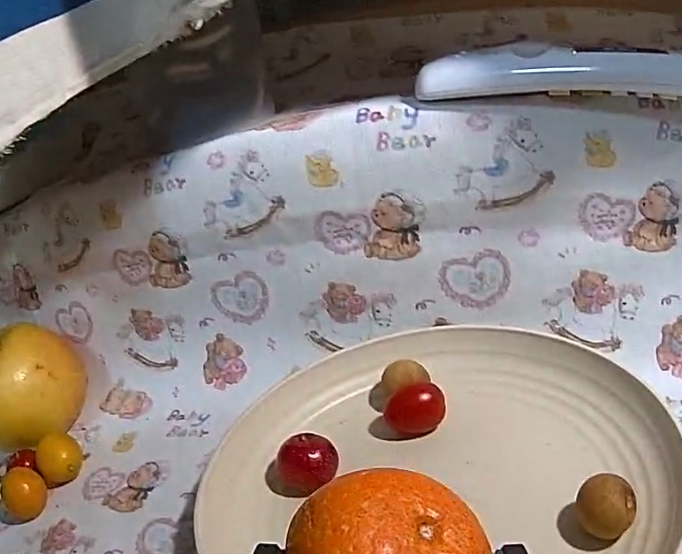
What distance is the spot at pixel x=367, y=317 from the camera at?
(1) 29.5 centimeters (2) 56.0 centimeters (3) 106.2 centimeters
1
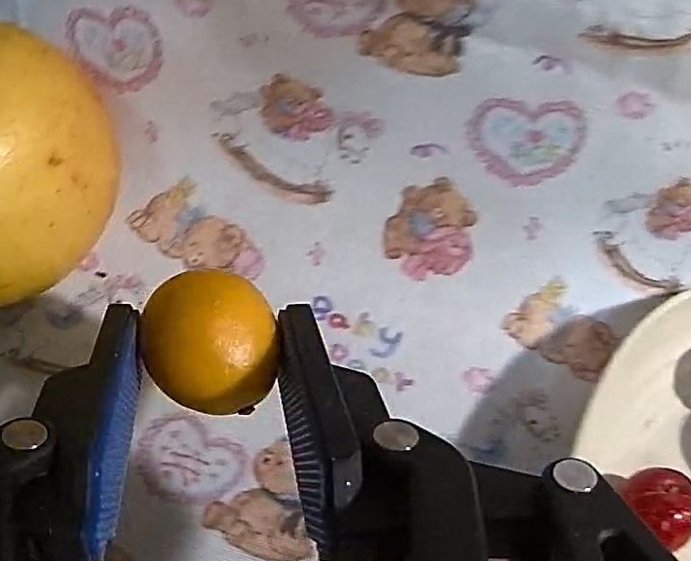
What distance is the spot at pixel x=453, y=168 from the camera at?
(1) 36.2 centimeters (2) 18.2 centimeters
2
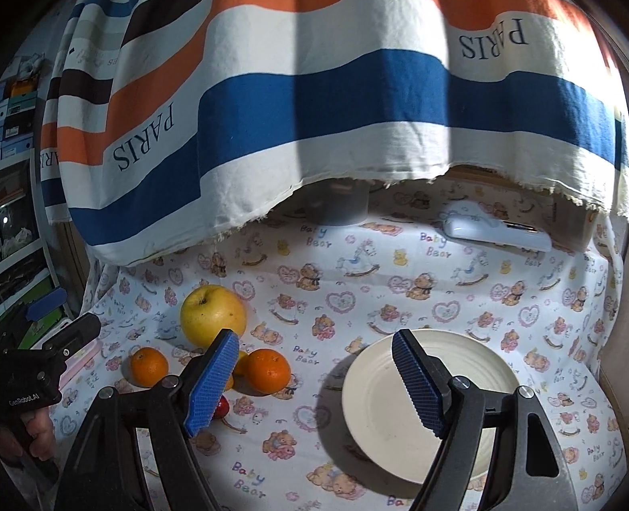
What distance is the spot at pixel x=190, y=101 from the camera at?
(1) 39.1 centimeters (2) 19.3 centimeters
2
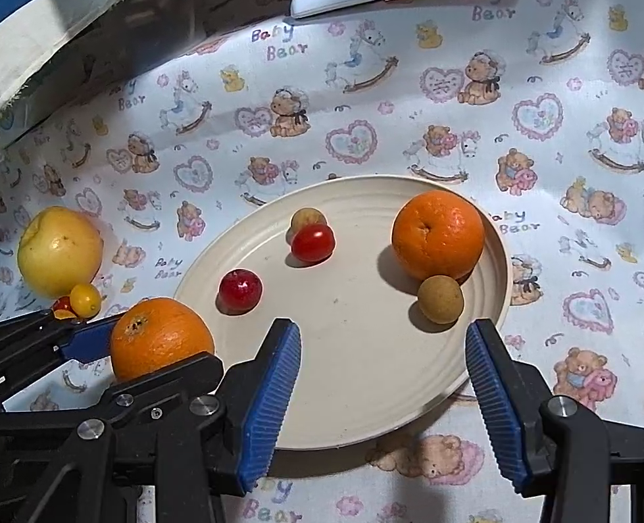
What distance is the spot at pixel x=440, y=439 from the camera at?
(1) 11.2 centimeters (2) 15.7 centimeters
2
